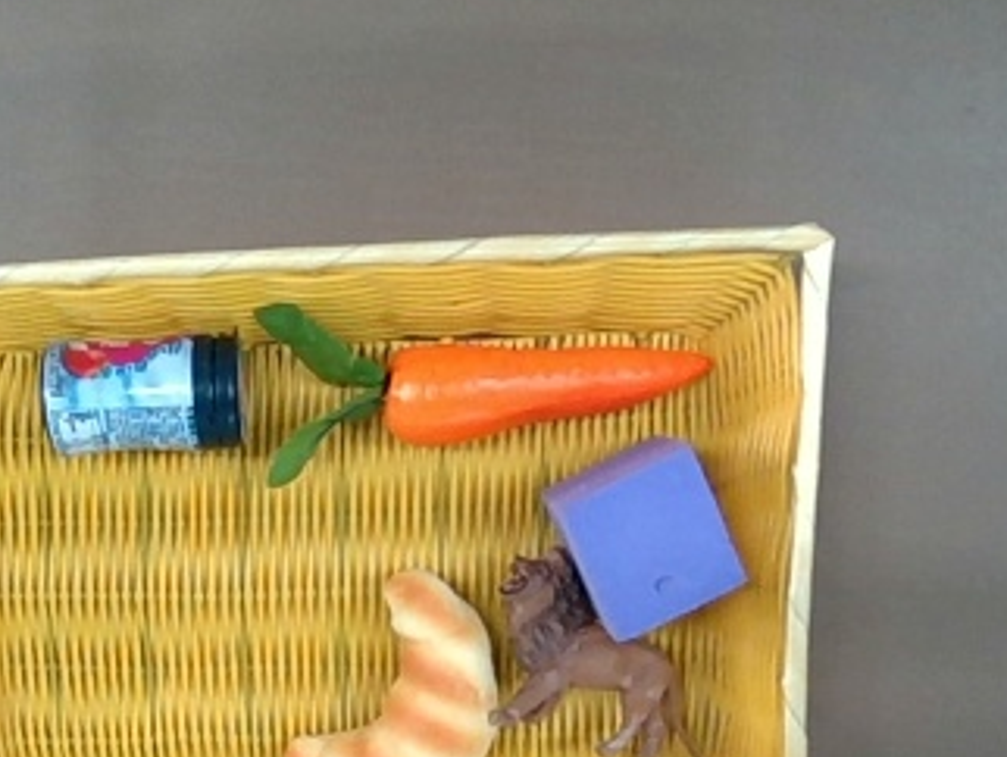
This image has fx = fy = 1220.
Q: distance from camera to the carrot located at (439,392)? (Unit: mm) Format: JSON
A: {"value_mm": 500}
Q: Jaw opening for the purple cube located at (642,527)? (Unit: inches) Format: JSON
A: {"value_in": 2.4}
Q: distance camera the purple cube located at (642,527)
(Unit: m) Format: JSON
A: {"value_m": 0.486}
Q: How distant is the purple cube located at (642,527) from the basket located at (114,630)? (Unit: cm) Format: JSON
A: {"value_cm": 24.4}
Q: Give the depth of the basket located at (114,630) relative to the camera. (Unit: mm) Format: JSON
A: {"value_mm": 554}
